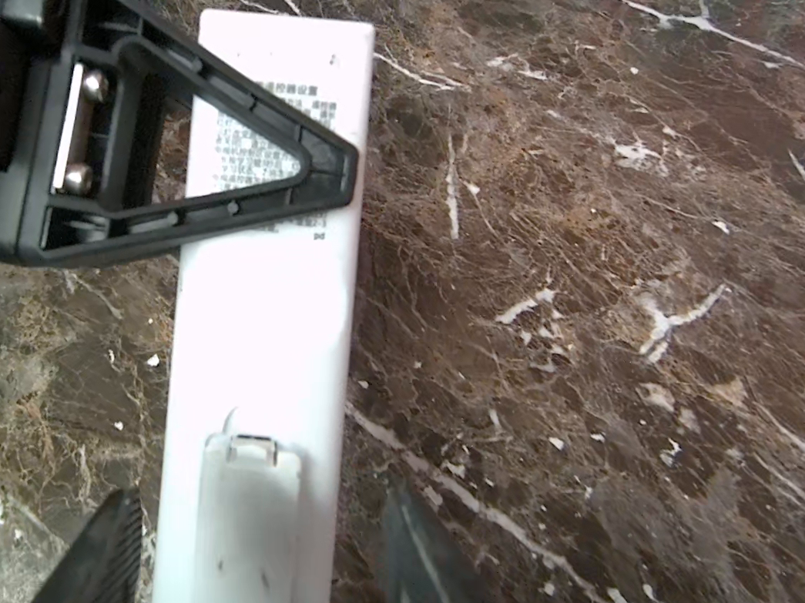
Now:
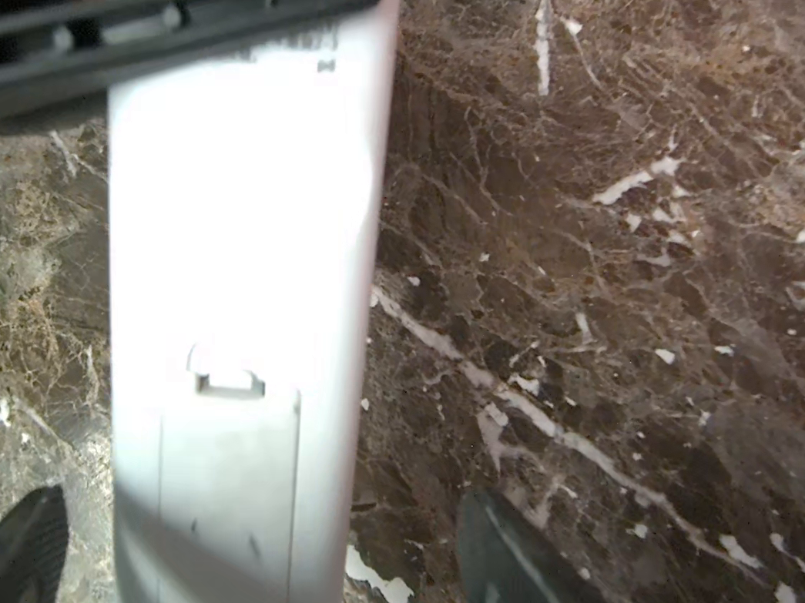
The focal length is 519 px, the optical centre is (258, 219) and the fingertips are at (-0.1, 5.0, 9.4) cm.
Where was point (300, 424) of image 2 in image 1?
[302, 485]
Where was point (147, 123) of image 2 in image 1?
[209, 269]
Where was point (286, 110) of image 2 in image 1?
[293, 263]
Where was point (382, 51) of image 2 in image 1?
[352, 228]
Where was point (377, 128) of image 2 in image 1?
[349, 274]
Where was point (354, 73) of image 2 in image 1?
[336, 241]
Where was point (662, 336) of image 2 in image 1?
[553, 427]
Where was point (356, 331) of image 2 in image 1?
[338, 416]
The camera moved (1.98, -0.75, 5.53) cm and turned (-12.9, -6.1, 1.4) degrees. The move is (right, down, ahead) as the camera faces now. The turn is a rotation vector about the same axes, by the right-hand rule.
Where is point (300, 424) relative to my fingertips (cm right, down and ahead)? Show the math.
In image 1: (302, 485)
Lens distortion: small, but non-square pixels can throw off triangulation
Estimated depth: about 8.9 cm
Right of the camera: about 0.7 cm
Down from the camera: about 3.3 cm
From the fingertips = (right, down, depth) - fingertips = (0.7, 3.3, 8.9) - (-0.1, 5.0, 9.4) = (0.8, -1.7, -0.5) cm
Would the fingertips close on that exact spot? maybe
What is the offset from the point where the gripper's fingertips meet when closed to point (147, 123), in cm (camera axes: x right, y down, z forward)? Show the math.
In image 1: (209, 269)
Lens distortion: small
With the camera's turn undone = (209, 269) rotated by (12.9, 6.1, -1.4) degrees = (264, 152)
Parallax in x = 264 - 147 = 117 px
Pixels from centre = 264 - 258 = 6 px
Depth = (focal length * move right - pixels from centre * move ahead) / parallax = (519 * 1.98 - 6 * 5.53) / 117 = (1027.62 - 33.18) / 117 = 994.44 / 117 = 8.5 cm
Right of the camera = (x - centre x) * depth / focal length = (147 - 258) * 8.5 / 519 = -1.8 cm
Down from the camera = (y - centre y) * depth / focal length = (123 - 219) * 8.5 / 519 = -1.6 cm
From the fingertips = (right, down, depth) - fingertips = (-1.8, -1.6, 8.5) - (-0.1, 5.0, 9.4) = (-1.7, -6.6, -0.9) cm
Would the fingertips close on that exact spot? no
